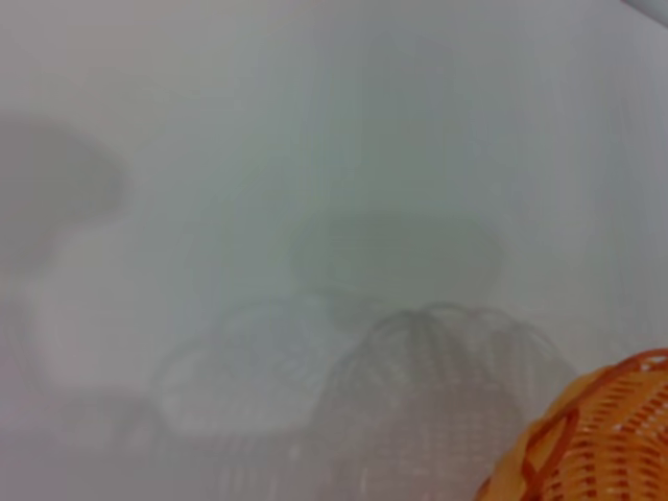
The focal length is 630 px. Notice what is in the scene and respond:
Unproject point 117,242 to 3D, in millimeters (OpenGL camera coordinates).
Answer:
(-70, 4, -213)

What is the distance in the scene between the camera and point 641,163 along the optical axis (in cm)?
41.0

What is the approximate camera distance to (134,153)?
8.77 inches

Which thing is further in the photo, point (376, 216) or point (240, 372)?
point (376, 216)

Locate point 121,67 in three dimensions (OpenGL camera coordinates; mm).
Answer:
(-72, 66, -226)

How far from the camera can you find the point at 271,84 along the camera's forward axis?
262 mm

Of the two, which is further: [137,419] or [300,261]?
[300,261]

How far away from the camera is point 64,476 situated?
19.0 cm

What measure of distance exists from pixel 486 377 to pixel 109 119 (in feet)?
0.645

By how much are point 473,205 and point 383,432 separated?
0.123 meters

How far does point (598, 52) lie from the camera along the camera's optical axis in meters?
0.410

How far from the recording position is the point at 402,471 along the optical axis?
25.9 centimetres

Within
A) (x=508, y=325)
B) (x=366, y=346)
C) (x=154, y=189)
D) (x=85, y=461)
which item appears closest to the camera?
(x=85, y=461)

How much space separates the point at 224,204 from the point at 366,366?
88 mm

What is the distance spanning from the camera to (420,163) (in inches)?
11.83

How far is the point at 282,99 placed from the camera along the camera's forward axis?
263mm

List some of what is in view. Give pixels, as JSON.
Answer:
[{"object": "basket", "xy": [595, 438]}]

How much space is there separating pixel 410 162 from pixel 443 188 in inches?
0.86
